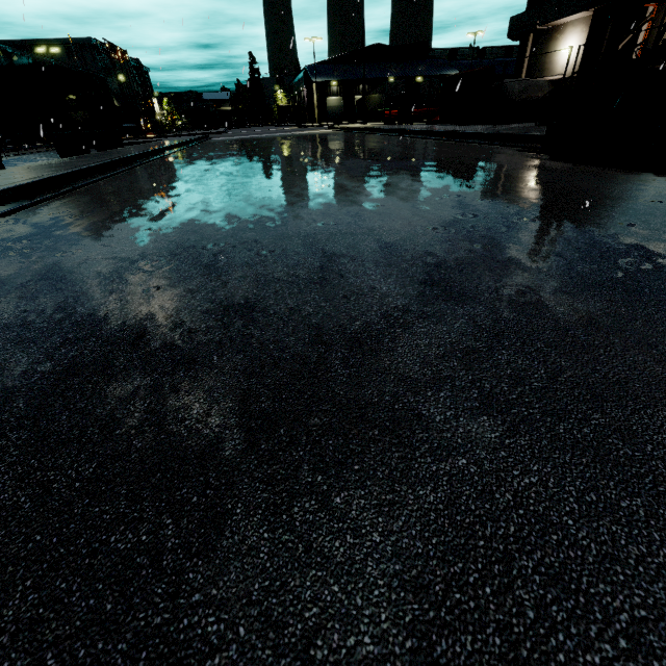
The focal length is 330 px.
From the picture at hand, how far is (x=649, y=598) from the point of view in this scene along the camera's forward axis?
2.47 ft

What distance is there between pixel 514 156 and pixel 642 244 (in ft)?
19.6

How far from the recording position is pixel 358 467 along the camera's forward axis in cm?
108

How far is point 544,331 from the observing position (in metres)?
1.66

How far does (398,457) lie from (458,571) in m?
0.34

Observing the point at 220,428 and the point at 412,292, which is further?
the point at 412,292

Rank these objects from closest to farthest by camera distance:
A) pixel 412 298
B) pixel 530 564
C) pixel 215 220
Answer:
1. pixel 530 564
2. pixel 412 298
3. pixel 215 220

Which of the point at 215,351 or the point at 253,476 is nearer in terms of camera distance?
the point at 253,476

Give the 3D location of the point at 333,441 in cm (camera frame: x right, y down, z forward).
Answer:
(0, 38, 117)

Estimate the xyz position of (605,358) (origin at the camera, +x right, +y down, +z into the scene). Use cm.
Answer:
(119, 11, 146)

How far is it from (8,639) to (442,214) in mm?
3970

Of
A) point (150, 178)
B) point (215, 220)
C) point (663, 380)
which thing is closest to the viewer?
point (663, 380)

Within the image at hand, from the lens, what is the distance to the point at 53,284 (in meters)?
2.56

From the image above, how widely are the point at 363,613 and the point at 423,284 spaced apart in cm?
179

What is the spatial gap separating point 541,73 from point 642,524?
2944cm

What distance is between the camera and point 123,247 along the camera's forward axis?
329 centimetres

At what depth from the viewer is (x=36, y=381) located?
1556mm

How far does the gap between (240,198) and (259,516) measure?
5027 millimetres

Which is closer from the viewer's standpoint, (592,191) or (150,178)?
(592,191)

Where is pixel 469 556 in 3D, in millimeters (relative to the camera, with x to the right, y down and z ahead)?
(347, 566, 845)

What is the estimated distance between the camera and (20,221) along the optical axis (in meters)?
4.62

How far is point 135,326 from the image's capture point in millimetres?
1941

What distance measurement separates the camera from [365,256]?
2682 mm
